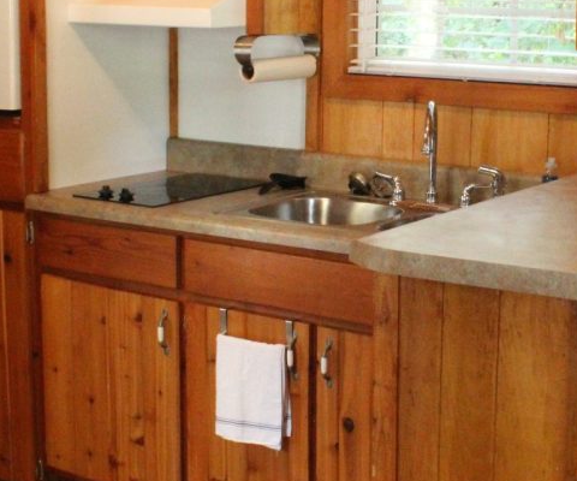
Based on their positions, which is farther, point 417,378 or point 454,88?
point 454,88

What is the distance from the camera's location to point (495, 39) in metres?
3.58

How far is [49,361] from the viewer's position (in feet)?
12.7

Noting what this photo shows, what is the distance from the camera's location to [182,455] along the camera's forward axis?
11.8 ft

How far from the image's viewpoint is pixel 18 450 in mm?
3980

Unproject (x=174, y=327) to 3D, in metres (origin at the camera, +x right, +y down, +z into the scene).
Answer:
(-0.31, 0.24, 3.54)

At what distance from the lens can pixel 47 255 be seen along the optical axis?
3.80 meters

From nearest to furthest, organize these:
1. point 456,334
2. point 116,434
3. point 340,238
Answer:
point 456,334, point 340,238, point 116,434

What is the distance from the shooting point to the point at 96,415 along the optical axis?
3.78 metres

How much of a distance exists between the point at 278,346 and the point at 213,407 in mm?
311

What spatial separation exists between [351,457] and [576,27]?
3.98 ft

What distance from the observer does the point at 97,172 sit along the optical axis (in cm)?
401

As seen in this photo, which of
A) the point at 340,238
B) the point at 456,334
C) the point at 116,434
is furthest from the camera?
the point at 116,434

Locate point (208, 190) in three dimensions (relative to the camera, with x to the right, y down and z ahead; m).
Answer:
(-0.24, -0.15, 3.85)

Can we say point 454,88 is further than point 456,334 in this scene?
Yes

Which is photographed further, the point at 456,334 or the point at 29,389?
the point at 29,389

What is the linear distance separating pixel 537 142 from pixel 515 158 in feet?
0.28

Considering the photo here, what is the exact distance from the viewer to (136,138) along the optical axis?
4132mm

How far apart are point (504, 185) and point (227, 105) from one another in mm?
1016

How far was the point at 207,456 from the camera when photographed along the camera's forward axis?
11.6 feet

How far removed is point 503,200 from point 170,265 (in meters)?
1.14

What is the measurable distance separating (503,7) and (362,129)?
22.0 inches

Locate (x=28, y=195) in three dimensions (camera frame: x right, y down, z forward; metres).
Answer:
(-0.75, -0.13, 3.79)
